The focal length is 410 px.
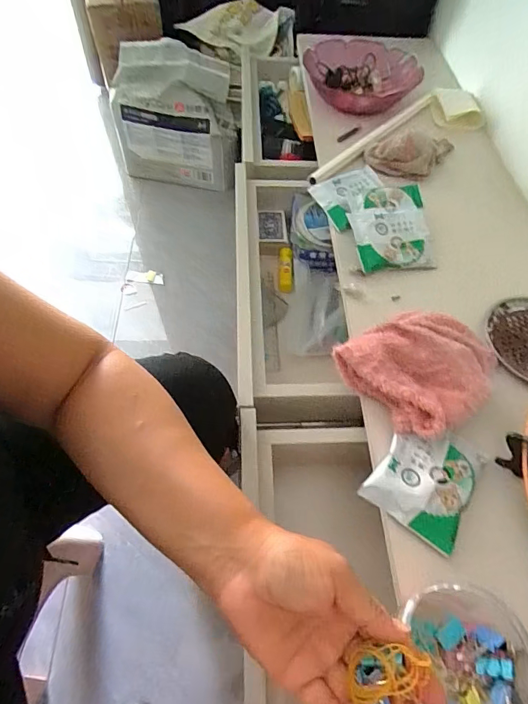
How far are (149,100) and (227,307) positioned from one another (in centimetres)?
70.1

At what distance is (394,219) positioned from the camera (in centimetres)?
59.4

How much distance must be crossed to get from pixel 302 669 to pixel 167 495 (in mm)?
137

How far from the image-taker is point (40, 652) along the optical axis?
68.4 cm

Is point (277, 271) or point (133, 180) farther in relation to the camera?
point (133, 180)

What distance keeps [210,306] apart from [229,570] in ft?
2.876

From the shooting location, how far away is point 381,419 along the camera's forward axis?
49.1 cm

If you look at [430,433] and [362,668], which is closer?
[362,668]

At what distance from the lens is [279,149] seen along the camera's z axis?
100.1cm

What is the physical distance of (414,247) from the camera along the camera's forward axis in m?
0.601

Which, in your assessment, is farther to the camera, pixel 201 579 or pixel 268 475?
pixel 268 475

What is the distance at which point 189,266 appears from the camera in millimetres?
1187

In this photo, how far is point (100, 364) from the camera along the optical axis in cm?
32.7

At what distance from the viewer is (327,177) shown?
701 mm

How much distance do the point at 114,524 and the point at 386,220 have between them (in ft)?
2.349

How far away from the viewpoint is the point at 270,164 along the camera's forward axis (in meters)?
0.818

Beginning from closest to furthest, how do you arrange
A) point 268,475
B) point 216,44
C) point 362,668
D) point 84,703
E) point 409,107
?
1. point 362,668
2. point 268,475
3. point 84,703
4. point 409,107
5. point 216,44

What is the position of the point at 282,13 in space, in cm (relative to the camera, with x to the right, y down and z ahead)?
(5.4, -97.8, 118.6)

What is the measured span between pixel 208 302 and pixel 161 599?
681 millimetres

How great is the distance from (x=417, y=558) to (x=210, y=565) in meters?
0.234

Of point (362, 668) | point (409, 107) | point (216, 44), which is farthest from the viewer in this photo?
point (216, 44)

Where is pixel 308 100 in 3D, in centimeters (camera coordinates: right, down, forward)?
(9.5, -54.2, 88.4)

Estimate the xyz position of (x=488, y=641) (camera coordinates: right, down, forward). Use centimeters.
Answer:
(18.4, 23.8, 33.7)
